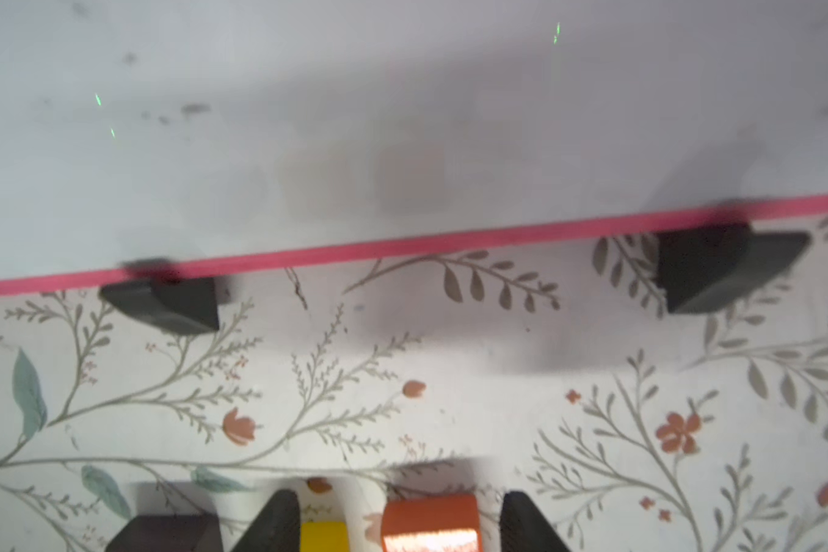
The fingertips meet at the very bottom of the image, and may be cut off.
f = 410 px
Reaching the block at pixel x=431, y=533 means the fingers travel 0.9 centimetres right, 2.5 centimetres down and 1.4 centimetres forward.
